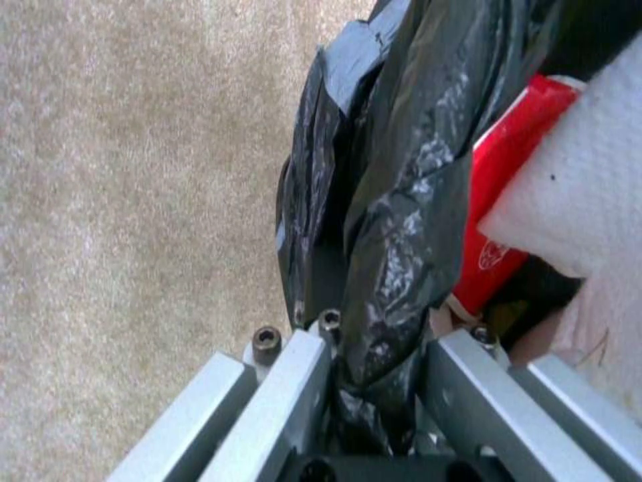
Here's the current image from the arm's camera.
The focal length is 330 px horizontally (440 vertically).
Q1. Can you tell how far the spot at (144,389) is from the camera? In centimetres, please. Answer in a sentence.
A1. From the lens, the spot at (144,389) is about 32.0 centimetres away.

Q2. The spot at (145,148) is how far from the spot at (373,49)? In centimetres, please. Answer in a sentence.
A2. In the real scene, the spot at (373,49) and the spot at (145,148) are separated by 28.1 centimetres, point to point.

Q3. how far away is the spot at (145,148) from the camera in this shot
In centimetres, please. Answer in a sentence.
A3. Looking through the camera, the spot at (145,148) is about 31.8 centimetres away.

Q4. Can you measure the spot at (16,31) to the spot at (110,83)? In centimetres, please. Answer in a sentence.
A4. The spot at (16,31) and the spot at (110,83) sit about 6.7 centimetres from each other.

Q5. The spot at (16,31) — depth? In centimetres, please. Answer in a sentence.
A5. The spot at (16,31) appears at a camera distance of 26.7 centimetres.

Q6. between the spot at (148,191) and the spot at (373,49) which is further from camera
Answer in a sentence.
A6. Comparing the spot at (373,49) and the spot at (148,191), the more distant object is the spot at (148,191).

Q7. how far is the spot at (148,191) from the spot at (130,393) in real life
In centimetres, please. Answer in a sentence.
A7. The direct distance between the spot at (130,393) and the spot at (148,191) works out to 14.7 centimetres.

